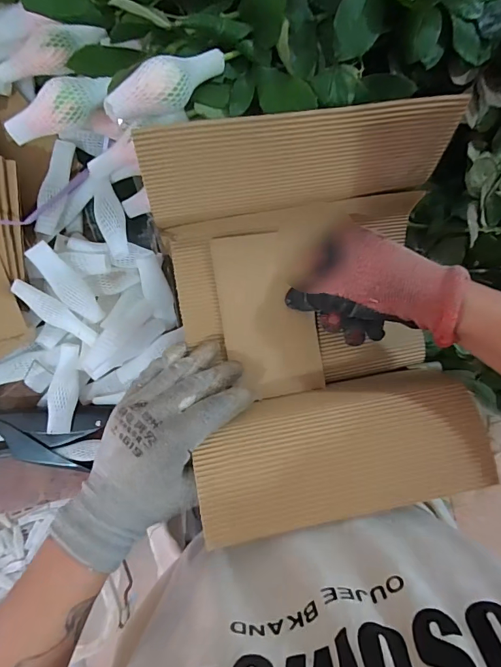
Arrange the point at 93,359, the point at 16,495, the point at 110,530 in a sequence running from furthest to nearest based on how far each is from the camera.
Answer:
the point at 16,495
the point at 93,359
the point at 110,530

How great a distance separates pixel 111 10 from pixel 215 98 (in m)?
0.084

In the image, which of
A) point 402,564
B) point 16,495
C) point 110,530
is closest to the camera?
point 402,564

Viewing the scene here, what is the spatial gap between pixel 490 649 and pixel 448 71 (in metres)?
0.432

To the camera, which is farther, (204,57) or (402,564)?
(204,57)

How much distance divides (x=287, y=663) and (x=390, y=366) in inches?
9.53

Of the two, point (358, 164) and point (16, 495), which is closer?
point (358, 164)

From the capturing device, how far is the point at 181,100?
0.275m

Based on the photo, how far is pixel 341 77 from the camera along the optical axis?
1.015ft

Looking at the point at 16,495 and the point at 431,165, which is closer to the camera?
the point at 431,165

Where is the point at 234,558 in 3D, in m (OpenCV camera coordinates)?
(-0.011, 0.156, 0.283)

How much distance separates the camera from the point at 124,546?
279mm

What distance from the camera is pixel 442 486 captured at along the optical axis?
285mm

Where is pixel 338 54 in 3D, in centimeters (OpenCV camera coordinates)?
(6.4, -20.3, 30.0)

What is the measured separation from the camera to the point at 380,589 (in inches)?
8.63

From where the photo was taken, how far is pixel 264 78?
302 mm

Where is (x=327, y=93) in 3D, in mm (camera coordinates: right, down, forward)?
(58, -181, 311)

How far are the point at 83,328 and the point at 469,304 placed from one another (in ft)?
1.113

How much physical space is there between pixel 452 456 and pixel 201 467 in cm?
17.7

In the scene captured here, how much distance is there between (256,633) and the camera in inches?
8.41

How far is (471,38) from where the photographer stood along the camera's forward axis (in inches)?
13.98

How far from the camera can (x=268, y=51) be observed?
0.294 metres

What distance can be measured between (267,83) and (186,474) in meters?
0.287
